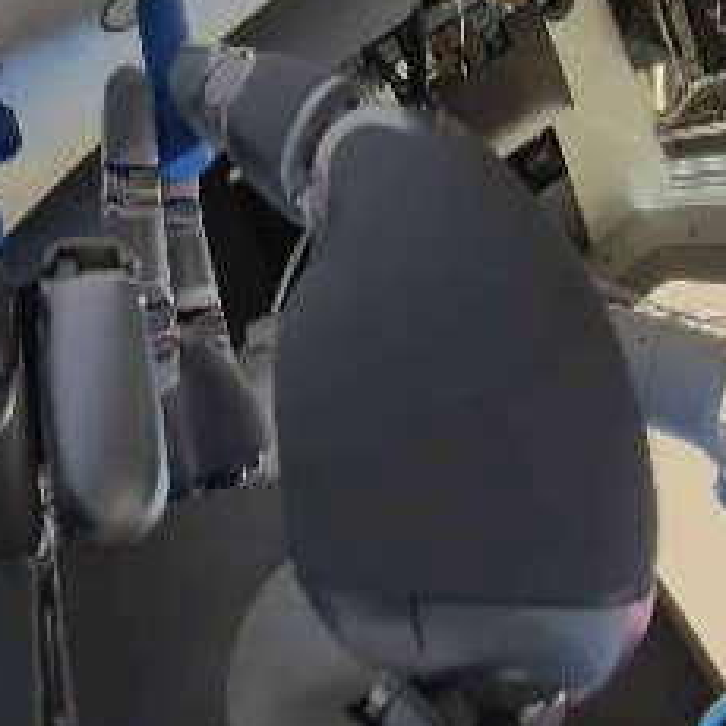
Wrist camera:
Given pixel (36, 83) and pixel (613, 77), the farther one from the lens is pixel (613, 77).
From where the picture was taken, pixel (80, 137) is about 0.166 m away.
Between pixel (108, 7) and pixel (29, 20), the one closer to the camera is pixel (29, 20).
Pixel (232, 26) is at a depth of 0.178 m.
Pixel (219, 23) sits 0.164 m from the camera.
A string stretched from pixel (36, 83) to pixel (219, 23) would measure 0.098 m.
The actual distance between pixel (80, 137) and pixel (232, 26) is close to 0.093 m.
